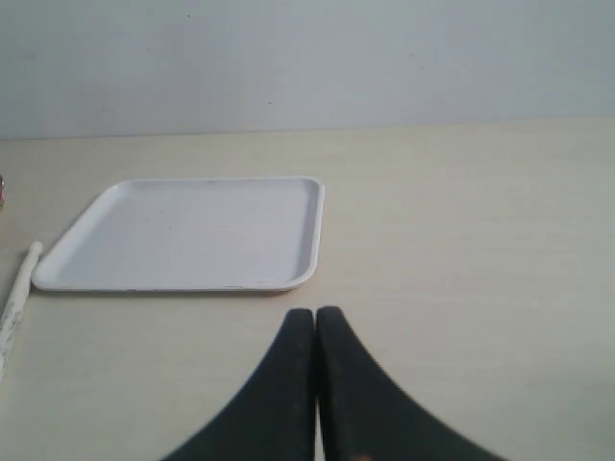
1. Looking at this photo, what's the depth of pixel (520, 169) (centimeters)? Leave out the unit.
55.2
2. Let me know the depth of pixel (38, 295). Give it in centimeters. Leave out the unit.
41.7
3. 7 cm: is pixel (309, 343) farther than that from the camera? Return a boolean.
True
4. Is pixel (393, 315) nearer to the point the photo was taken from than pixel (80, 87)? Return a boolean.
True
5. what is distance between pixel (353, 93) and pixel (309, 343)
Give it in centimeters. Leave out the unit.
58.8
